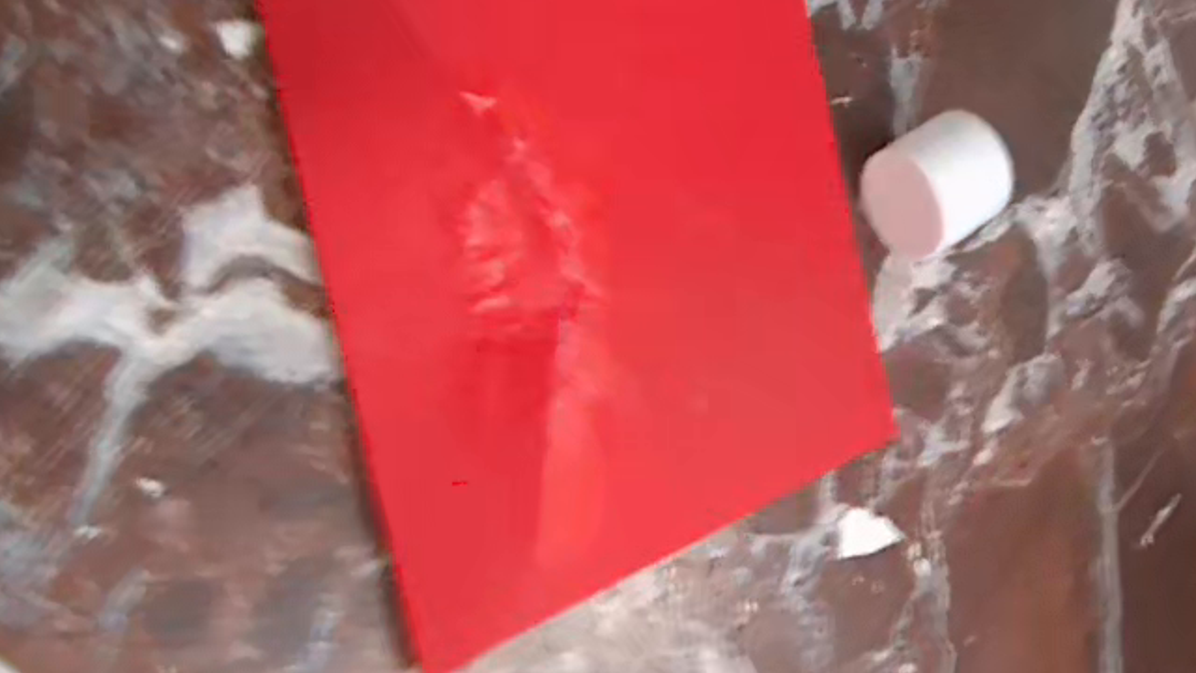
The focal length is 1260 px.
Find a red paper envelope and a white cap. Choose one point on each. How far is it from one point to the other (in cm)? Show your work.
Red paper envelope: at (554, 90), depth ≈ 22.3 cm
White cap: at (939, 176), depth ≈ 25.4 cm
Difference in the image plane ≈ 7.3 cm
Depth difference = 25.4 - 22.3 = 3.1 cm
Total distance = √(difference in the image plane² + depth difference²) = √(7.3² + 3.1²) = 7.9 cm
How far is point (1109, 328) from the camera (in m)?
0.32
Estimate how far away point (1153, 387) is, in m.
0.33
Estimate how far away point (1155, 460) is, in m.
0.32
